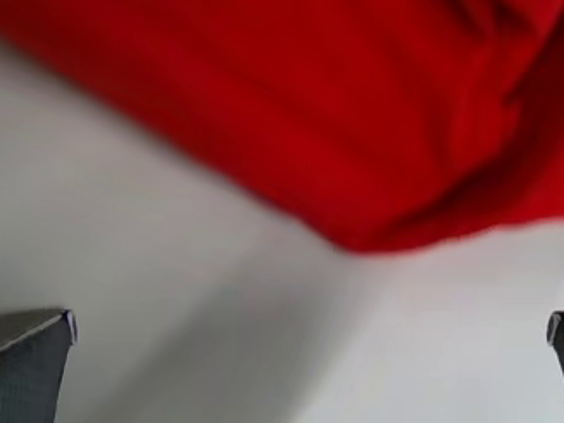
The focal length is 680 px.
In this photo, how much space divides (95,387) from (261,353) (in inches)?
1.23

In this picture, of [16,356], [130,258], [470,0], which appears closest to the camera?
[16,356]

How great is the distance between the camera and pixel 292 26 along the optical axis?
0.11 metres

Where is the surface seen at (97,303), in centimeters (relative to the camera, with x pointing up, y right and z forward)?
(-1.4, -2.8, 10.0)

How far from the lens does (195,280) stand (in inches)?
4.42

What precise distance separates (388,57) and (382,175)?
22 millimetres

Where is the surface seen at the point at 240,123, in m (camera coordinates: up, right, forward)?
(0.014, -0.007, 0.111)

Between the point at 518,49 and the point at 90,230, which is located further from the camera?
the point at 518,49

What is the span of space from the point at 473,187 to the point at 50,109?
8.5 cm

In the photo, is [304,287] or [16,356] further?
[304,287]

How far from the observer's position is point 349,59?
0.12m

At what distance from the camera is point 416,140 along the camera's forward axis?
135 millimetres

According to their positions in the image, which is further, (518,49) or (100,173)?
(518,49)

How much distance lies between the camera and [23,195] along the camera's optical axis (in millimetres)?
95

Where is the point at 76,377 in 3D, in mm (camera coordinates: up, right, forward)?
(-24, -30, 97)

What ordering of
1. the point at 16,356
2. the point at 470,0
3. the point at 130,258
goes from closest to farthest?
1. the point at 16,356
2. the point at 130,258
3. the point at 470,0

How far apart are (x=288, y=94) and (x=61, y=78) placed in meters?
0.04

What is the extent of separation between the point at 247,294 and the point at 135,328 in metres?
0.02

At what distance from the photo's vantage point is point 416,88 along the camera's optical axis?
13.5 cm

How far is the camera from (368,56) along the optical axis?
5.00 inches

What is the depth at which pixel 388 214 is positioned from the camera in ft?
0.44

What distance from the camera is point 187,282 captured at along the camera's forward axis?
0.11 meters
